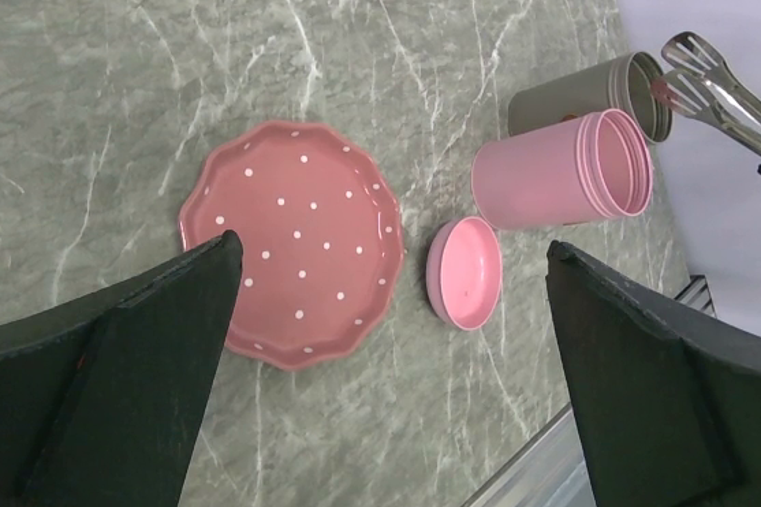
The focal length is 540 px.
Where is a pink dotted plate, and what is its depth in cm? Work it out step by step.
Position in the image: (310, 207)
Opposite edges: (251, 130), (345, 354)
Size in pixels = √((345 − 251)² + (354 − 130)²) = 243 px
Real size ≈ 19.4 cm
Depth = focal length × real size / size in pixels = 540 × 19.4 / 243 = 43.1 cm
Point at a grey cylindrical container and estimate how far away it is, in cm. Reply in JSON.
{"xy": [614, 84], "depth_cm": 55.1}
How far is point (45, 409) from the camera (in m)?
0.072
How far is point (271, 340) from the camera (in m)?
0.410
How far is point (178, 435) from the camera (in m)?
0.112
